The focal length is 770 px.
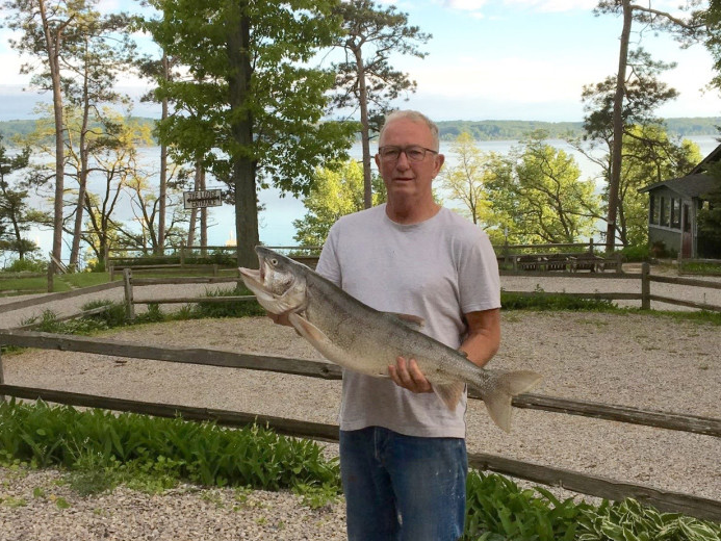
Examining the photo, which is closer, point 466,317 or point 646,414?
point 466,317

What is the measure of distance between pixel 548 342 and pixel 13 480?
956cm

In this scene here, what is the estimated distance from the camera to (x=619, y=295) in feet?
54.3

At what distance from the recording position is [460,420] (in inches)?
99.7

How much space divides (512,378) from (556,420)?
665 centimetres

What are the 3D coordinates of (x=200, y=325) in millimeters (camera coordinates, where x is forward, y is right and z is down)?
(15890, -3294, 1124)

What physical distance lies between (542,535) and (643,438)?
4.22 m

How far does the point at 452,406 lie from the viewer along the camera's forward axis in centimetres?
244

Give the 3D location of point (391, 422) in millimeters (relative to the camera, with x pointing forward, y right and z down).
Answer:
(2506, 102, 498)

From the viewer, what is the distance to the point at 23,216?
42.5 m

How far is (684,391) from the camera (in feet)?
31.8

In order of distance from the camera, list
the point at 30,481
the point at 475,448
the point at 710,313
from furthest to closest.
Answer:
the point at 710,313, the point at 475,448, the point at 30,481

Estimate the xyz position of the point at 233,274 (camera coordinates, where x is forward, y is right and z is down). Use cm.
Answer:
(2502, -411, 12)

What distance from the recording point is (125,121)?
39.8 meters

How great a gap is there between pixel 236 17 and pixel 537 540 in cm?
1557

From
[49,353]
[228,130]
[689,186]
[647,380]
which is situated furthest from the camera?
[689,186]

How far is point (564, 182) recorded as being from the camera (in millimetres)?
52117

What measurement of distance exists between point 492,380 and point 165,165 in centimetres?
3628

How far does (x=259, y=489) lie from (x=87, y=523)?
1127 mm

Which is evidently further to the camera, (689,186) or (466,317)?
(689,186)

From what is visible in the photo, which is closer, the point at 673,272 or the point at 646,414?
the point at 646,414

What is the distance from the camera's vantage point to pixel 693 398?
30.6ft

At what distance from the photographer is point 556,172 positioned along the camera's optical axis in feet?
171
